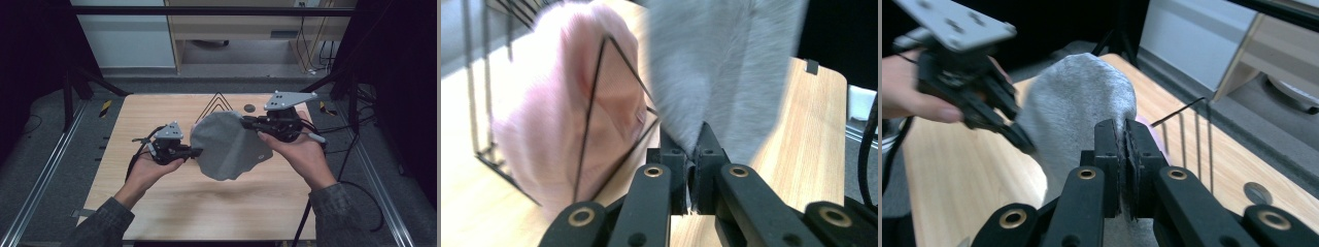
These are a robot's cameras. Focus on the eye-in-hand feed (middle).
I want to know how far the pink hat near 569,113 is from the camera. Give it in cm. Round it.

14 cm from the camera.

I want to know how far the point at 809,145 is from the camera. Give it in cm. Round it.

32 cm from the camera.

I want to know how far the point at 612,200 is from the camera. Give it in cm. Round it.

26 cm from the camera.

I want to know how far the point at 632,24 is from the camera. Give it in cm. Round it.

50 cm from the camera.

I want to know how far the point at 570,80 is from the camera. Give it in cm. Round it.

14 cm from the camera.

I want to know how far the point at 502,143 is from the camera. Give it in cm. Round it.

14 cm from the camera.

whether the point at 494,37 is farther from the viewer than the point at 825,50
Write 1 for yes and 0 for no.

1

